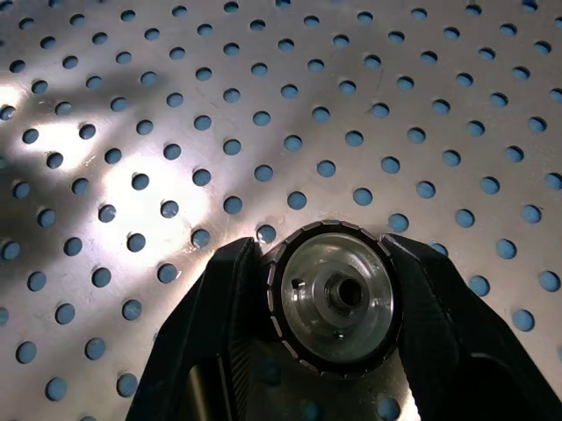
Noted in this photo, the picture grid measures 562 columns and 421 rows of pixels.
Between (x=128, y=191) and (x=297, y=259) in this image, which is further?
(x=128, y=191)

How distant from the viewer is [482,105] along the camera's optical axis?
13.5 cm

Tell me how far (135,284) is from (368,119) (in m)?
0.10

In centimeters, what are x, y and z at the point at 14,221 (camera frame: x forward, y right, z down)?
(12.3, -9.4, 0.4)

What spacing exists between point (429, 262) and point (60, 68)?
0.16 metres

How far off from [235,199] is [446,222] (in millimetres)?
74

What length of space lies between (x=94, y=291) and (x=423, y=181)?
0.12 meters

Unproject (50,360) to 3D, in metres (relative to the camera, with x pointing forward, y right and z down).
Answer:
(0.107, -0.071, 0.047)

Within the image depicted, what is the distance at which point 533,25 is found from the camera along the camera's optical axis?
14.8cm

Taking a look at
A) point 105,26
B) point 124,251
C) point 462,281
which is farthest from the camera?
point 105,26

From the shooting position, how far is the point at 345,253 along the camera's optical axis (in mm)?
92

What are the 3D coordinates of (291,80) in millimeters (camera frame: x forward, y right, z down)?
(138, 6, -52)

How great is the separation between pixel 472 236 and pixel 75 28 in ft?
0.60

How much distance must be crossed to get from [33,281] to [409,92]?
15.4 cm

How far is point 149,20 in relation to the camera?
14.9 centimetres

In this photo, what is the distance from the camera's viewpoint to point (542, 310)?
11.1 centimetres

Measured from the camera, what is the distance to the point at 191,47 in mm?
144

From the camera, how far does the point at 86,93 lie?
0.14 m

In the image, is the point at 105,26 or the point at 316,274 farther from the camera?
the point at 105,26

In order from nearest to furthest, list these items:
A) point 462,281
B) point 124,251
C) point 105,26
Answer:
point 462,281, point 124,251, point 105,26

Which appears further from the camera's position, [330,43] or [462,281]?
[330,43]

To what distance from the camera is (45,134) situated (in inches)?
5.24

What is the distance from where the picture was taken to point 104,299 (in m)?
0.11
